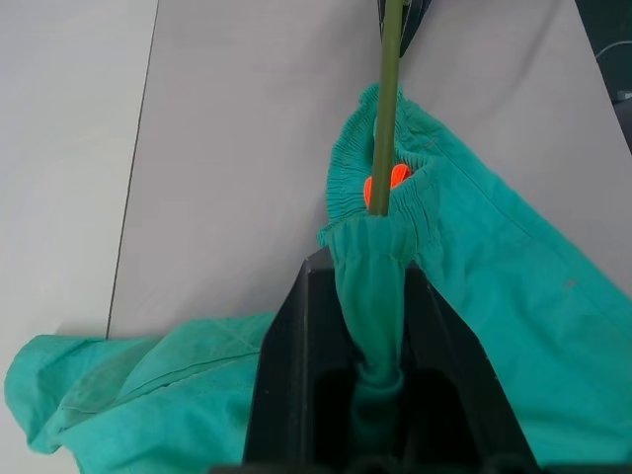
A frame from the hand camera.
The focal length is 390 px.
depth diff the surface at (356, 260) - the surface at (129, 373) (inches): -6
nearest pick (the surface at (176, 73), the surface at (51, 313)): surface at (51, 313)
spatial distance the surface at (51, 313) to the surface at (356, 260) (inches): 12
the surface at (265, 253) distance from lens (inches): 10
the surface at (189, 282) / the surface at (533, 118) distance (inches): 11
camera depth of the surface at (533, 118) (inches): 11
